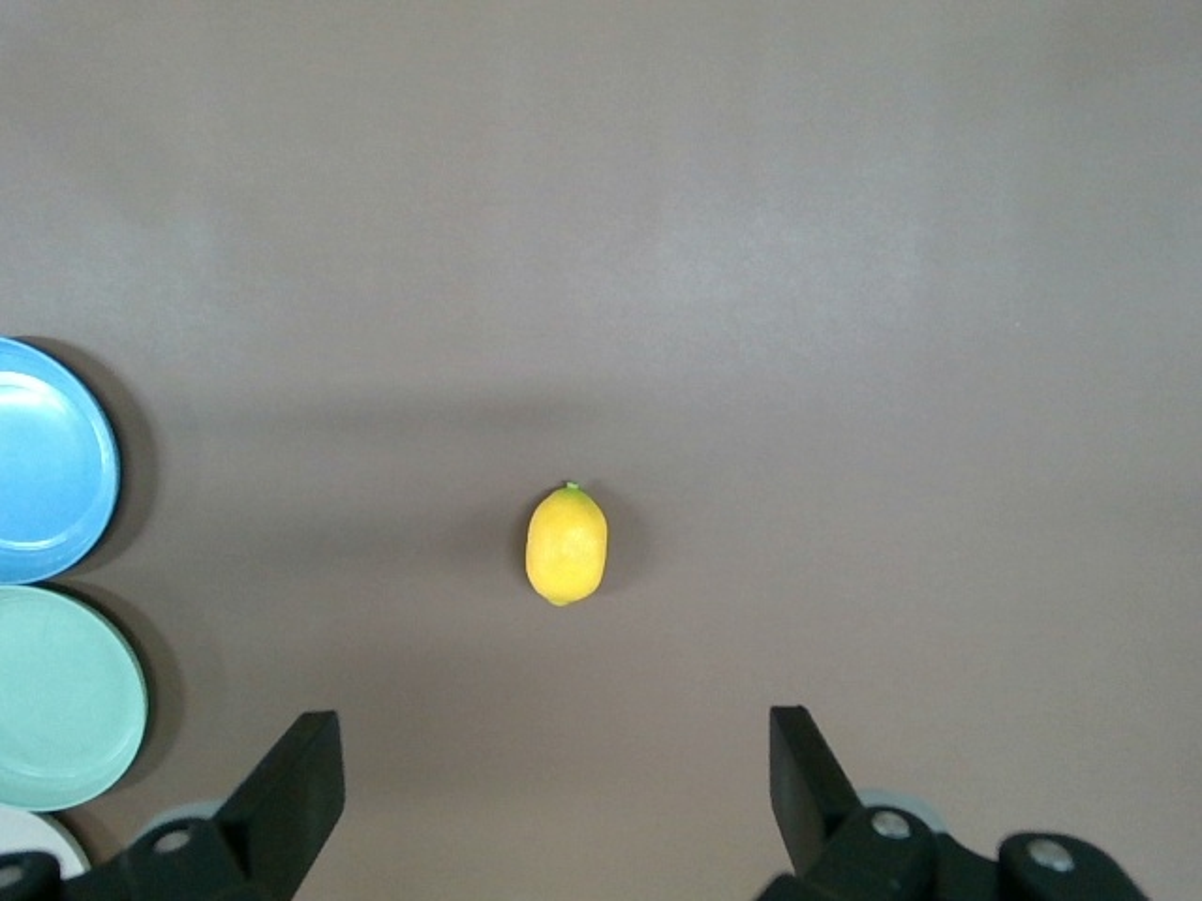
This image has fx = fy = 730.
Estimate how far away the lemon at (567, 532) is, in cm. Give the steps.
True size ≈ 9.2 cm
Edge pixels: (567, 483), (567, 605)
Size in pixels = 605 - 483 = 122 px
Depth = focal length * true size / size in pixels = 730 * 9.2 / 122 = 55.0 cm
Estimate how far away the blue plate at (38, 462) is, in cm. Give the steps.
True size ≈ 16.6 cm
Edge pixels: (61, 365), (61, 571)
Size in pixels = 571 - 365 = 206 px
Depth = focal length * true size / size in pixels = 730 * 16.6 / 206 = 58.8 cm
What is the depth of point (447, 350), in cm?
56.1
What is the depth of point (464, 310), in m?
0.555
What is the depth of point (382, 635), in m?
0.603
